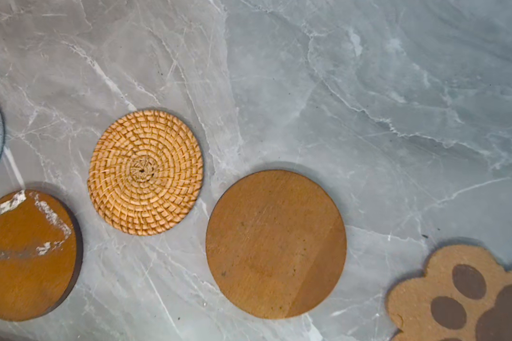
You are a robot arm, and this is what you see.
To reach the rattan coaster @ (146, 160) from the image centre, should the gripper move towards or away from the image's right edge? away from
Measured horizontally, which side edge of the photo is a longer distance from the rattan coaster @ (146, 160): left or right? right
